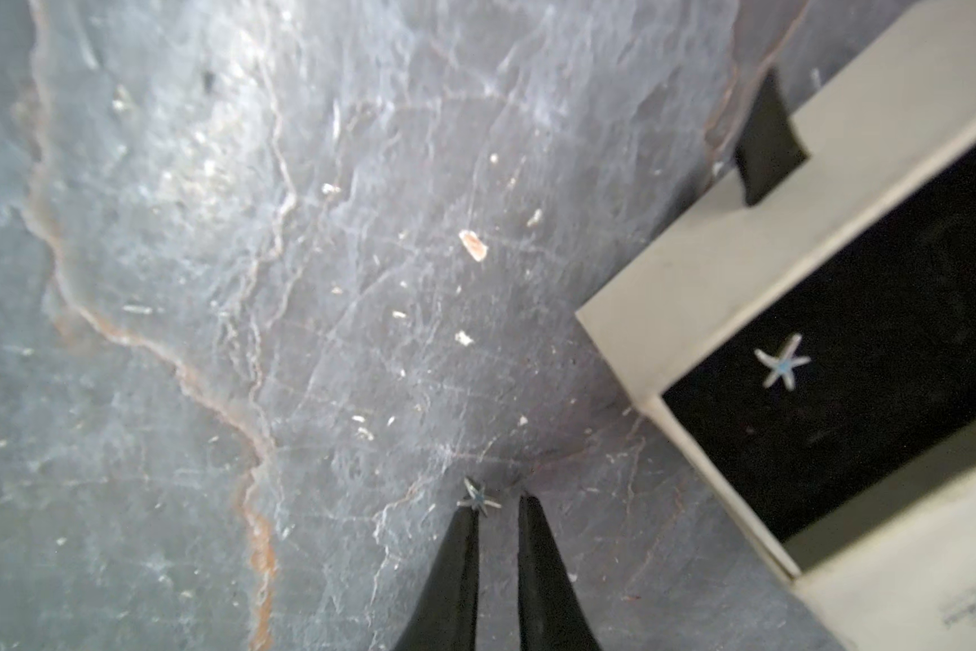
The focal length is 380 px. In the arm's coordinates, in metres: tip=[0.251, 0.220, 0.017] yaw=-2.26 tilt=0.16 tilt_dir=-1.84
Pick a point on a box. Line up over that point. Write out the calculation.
Box: pixel (874, 474)
Spot straight below the gripper: (490, 509)
Error right in the image ≈ 0.081 m
Error up in the image ≈ 0.023 m
Image right, in the arm's axes = (cos(yaw), sin(yaw)) = (cos(-2.26), sin(-2.26)) = (-0.636, -0.772)
Image up, in the arm's axes = (-sin(yaw), cos(yaw)) = (0.772, -0.636)
Move = error right * image right + error up * image up = 0.081 * (-0.636, -0.772) + 0.023 * (0.772, -0.636) = (-0.034, -0.077) m
New position = tip + move = (0.251, 0.220) + (-0.034, -0.077) = (0.217, 0.143) m
Length of the move = sqrt((-0.034)^2 + (-0.077)^2) = 0.084 m
Lined up already (within 0.02 m)? 0.084 >= 0.02, so no
